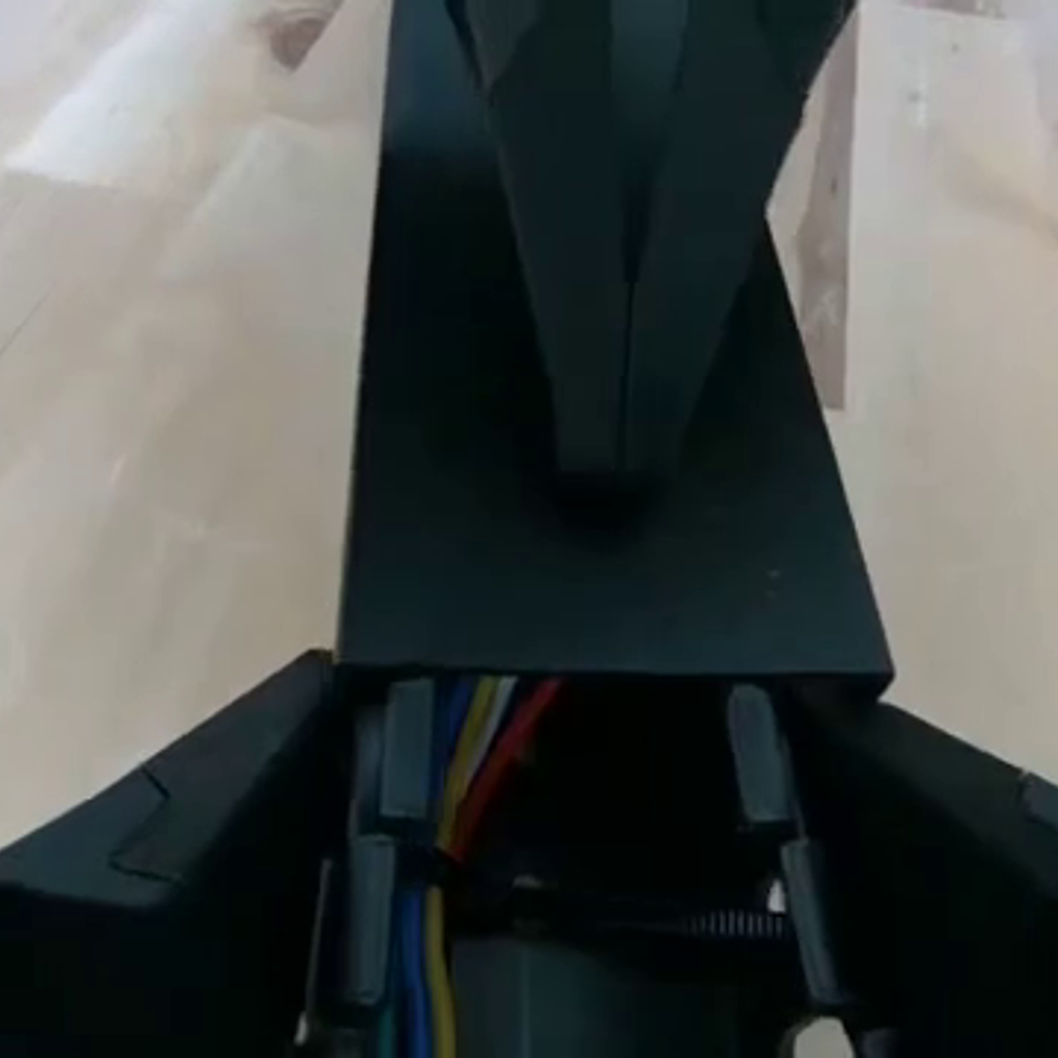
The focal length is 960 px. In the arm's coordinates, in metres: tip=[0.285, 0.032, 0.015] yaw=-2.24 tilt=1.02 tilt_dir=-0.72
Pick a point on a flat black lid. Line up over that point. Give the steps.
Flat black lid: at (601, 559)
Where the gripper would land: (563, 704)
Error right in the image: about 0.000 m
Error up in the image: about 0.004 m
Image right, in the arm's axes = (cos(yaw), sin(yaw)) = (cos(-2.24), sin(-2.24)) = (-0.620, -0.784)
Image up, in the arm's axes = (-sin(yaw), cos(yaw)) = (0.784, -0.620)
Move = error right * image right + error up * image up = 0.000 * (-0.620, -0.784) + 0.004 * (0.784, -0.620) = (0.003, -0.002) m
Goal = tip + move = (0.285, 0.032) + (0.003, -0.002) = (0.288, 0.030) m
Distance to move = sqrt(0.003^2 + (-0.002)^2) = 0.004 m
Lined up to begin with (within 0.02 m)? 0.004 < 0.02, so yes
